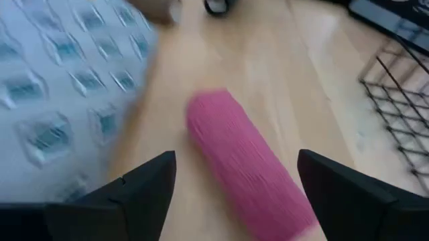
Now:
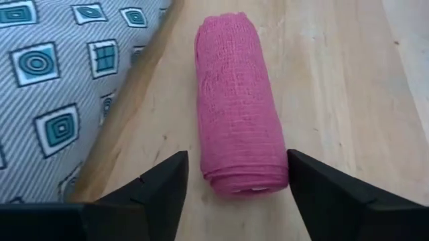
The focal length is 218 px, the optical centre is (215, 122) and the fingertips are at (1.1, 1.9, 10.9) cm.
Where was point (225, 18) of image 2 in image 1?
[214, 94]
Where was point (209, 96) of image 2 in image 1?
[211, 157]
